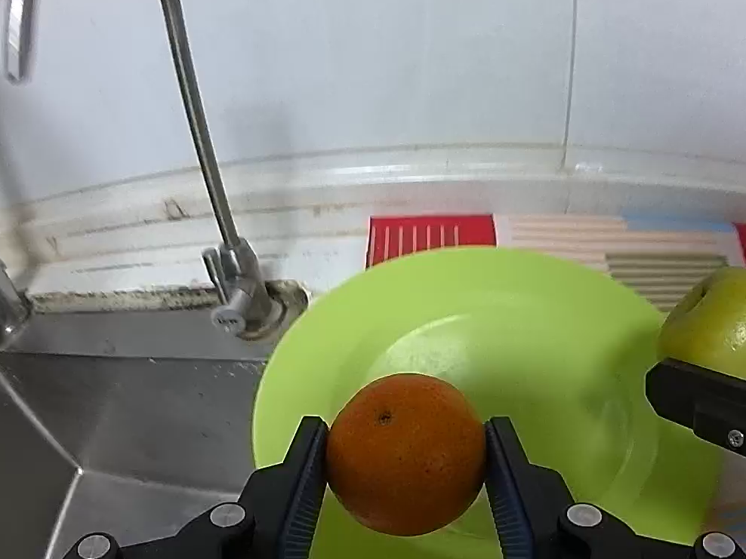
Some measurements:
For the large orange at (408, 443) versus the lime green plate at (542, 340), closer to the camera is the large orange.
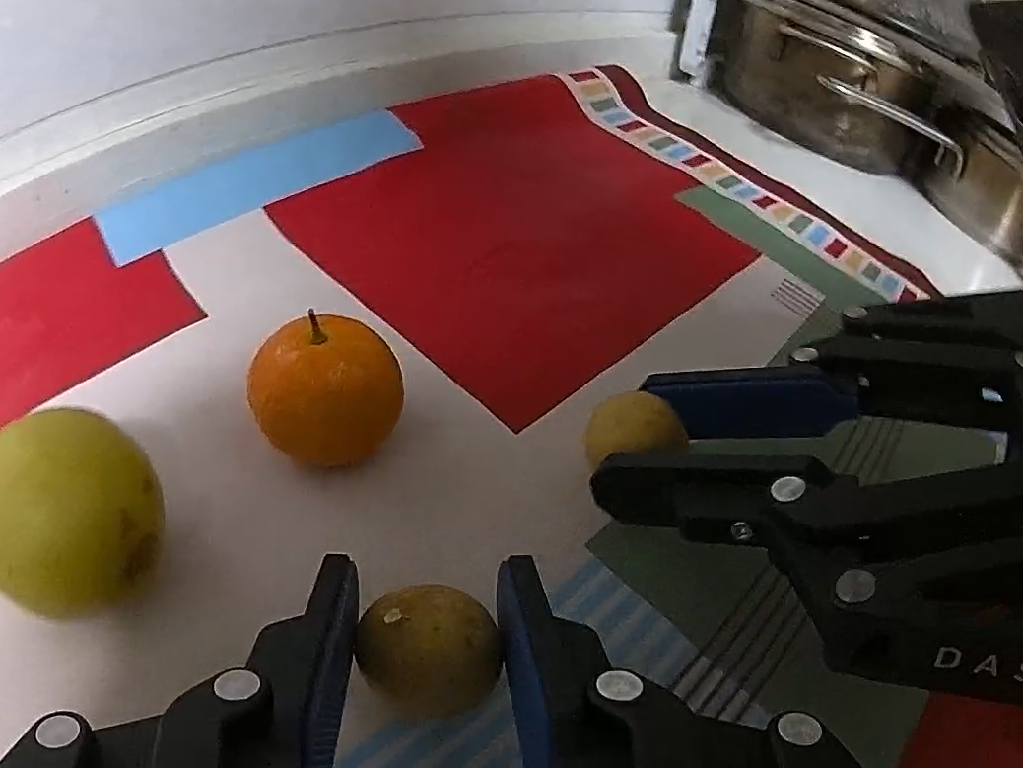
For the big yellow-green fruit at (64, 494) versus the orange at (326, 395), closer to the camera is the big yellow-green fruit.
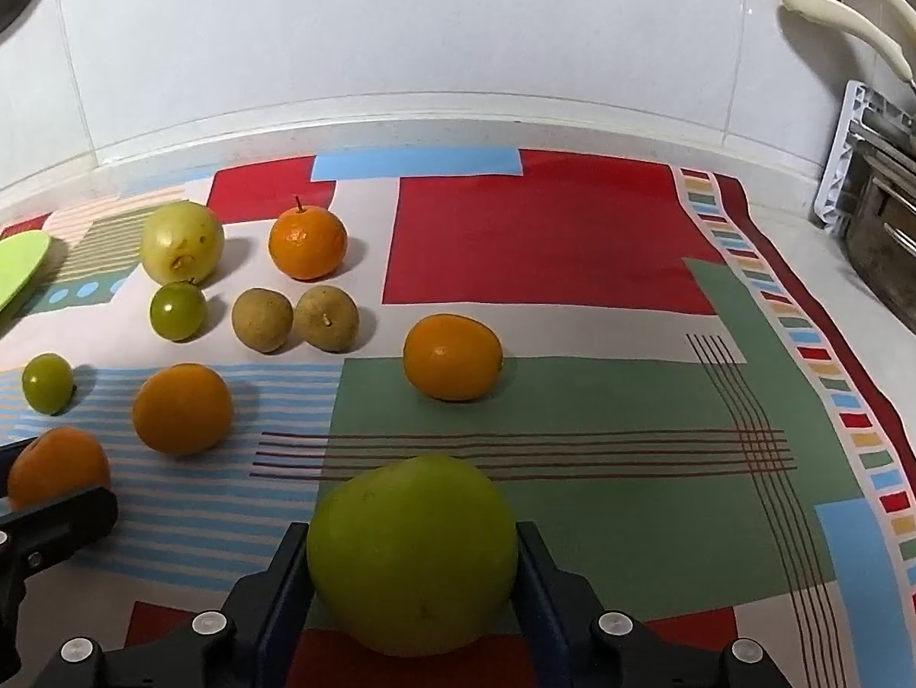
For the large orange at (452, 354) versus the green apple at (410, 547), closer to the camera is the green apple.
